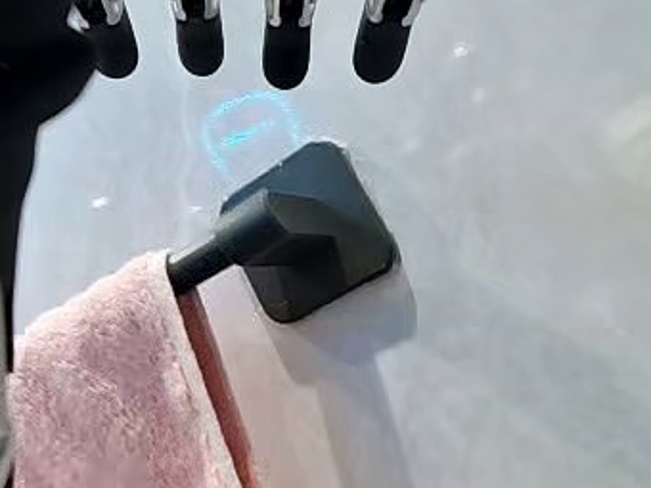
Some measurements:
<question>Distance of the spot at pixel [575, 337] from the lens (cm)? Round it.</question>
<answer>around 27 cm</answer>
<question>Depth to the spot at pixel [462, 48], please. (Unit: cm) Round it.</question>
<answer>around 30 cm</answer>
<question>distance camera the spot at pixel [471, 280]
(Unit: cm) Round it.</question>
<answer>around 29 cm</answer>
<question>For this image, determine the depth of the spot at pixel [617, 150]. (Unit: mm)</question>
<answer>around 272 mm</answer>
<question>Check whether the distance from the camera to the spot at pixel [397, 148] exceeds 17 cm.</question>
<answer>yes</answer>
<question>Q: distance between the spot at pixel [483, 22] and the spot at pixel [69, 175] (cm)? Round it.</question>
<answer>around 26 cm</answer>
